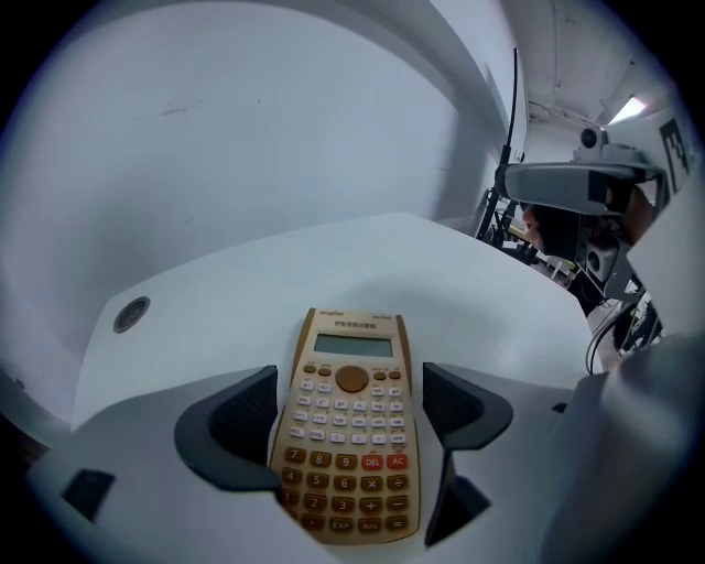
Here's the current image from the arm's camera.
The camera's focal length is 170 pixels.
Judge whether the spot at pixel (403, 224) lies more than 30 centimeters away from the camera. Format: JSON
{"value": true}
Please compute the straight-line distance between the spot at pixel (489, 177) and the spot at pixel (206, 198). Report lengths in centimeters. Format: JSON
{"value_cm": 248.6}
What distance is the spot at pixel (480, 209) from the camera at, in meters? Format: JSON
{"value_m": 1.525}
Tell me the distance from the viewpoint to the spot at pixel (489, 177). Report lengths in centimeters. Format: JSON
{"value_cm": 144.7}
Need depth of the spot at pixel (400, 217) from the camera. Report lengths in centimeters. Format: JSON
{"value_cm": 51.7}
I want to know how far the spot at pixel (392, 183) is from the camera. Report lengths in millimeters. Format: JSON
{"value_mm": 610}
